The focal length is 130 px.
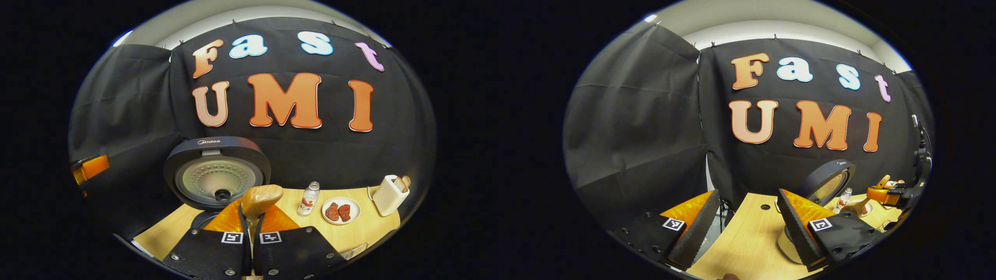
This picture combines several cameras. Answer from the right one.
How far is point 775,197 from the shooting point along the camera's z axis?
77.5cm

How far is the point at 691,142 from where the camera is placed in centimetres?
79.8

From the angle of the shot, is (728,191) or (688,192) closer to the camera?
(688,192)

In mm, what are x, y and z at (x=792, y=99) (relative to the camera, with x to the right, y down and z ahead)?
(278, -296, 691)

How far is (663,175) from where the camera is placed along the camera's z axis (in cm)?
53.2

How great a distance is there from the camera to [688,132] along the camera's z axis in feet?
2.537

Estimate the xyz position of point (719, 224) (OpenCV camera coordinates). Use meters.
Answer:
(-0.325, 1.101, 1.115)

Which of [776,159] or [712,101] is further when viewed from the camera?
[712,101]

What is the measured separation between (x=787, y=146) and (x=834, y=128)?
13.09 inches

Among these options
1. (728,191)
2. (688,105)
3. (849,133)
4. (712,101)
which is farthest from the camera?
(728,191)

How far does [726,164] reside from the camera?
1.001 m

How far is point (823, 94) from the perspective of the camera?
61.8 centimetres

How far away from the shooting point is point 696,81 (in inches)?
33.32

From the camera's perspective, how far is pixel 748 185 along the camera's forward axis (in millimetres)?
949

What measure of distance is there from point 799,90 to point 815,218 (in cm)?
78.7

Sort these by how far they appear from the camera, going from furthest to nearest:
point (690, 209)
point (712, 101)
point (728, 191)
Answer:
point (728, 191) > point (712, 101) > point (690, 209)

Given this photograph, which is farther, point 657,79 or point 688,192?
point 688,192

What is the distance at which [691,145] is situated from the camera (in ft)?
2.596

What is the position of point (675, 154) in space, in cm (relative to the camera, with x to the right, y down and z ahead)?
(-41.9, 8.6, 63.6)

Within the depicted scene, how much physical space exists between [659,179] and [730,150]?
58.4 cm

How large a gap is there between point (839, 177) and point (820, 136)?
423 mm

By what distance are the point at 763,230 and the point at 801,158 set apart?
52.7 cm

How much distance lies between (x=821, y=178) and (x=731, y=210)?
3.965 ft
